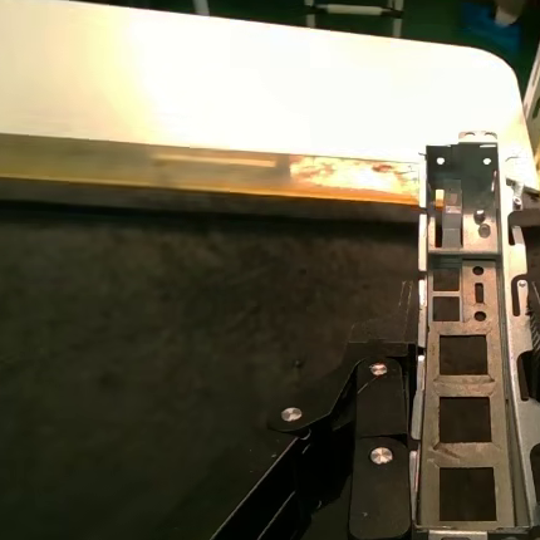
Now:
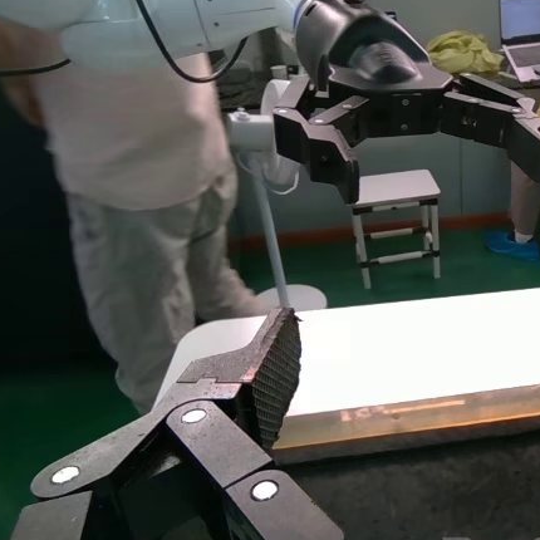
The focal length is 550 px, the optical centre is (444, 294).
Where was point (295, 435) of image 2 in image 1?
[0, 160]
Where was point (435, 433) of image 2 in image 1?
[207, 197]
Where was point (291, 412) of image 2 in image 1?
[25, 132]
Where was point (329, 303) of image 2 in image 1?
hidden
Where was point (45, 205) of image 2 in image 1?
out of view
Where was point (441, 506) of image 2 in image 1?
[175, 296]
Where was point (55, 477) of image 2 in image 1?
on the gripper
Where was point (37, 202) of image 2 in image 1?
out of view
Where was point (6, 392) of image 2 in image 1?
out of view
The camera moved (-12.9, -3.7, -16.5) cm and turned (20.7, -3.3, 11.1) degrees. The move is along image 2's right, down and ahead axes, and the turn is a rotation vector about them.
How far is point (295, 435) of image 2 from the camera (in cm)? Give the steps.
In image 1: (0, 160)
Lens distortion: too large to triangulate
Estimated depth ≈ 54.8 cm
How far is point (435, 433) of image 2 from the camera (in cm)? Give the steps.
In image 1: (207, 197)
Lens distortion: small
Corrected for the turn = (207, 197) rotated by (-20.7, 3.3, -11.1) degrees = (245, 441)
Disparity in x = 245 − 435 = -190 px
Pixels from centre = 245 − 444 = -199 px
Depth = (focal length × move right − pixels from centre × move ahead) ÷ disparity = (550 × (-12.9) − (-199) × (-16.5)) ÷ (-190) = (-7095 − 3283.5) ÷ (-190) = -10378.5 ÷ (-190) = 54.6 cm
